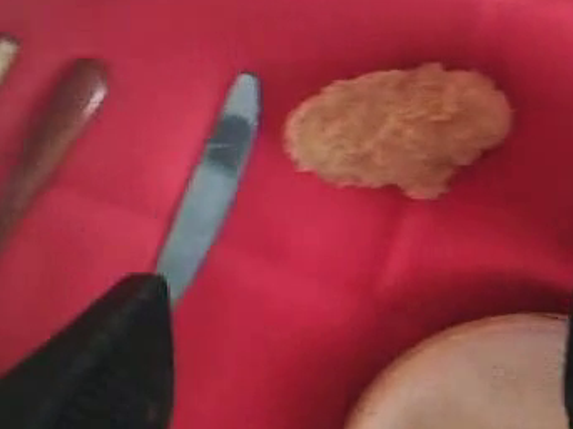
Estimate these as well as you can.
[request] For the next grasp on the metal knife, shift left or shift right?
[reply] Left
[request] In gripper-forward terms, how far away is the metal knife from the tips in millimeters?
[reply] 164 millimetres
